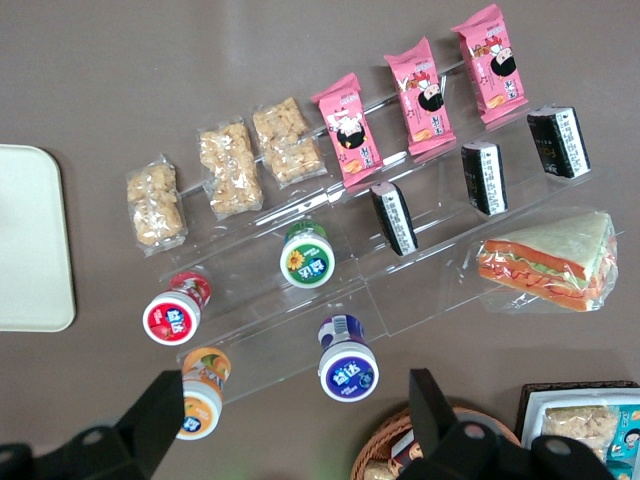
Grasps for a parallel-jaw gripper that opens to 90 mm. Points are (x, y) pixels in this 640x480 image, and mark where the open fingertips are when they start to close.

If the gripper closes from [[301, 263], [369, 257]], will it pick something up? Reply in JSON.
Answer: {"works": false, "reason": "finger_hits_object"}

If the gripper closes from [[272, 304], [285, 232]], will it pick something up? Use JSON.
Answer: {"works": false, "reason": "slips"}

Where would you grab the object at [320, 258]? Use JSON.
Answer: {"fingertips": [[272, 255], [341, 252]]}

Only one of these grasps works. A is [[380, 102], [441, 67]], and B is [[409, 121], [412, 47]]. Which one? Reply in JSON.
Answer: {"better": "A", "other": "too_narrow"}

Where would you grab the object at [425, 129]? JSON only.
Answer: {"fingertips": [[381, 112], [447, 85]]}

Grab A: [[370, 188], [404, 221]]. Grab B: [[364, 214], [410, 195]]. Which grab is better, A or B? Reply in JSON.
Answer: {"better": "B", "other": "finger_hits_object"}

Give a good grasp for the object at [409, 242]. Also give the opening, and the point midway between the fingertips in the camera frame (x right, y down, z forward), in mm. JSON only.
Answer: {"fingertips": [[371, 225], [412, 208]], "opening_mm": 51, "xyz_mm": [78, -27, 443]}

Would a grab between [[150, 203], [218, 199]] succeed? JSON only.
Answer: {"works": false, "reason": "finger_hits_object"}

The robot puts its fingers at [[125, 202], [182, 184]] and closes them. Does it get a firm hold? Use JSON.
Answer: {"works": true}

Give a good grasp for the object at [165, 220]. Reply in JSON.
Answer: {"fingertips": [[123, 205], [191, 198]]}

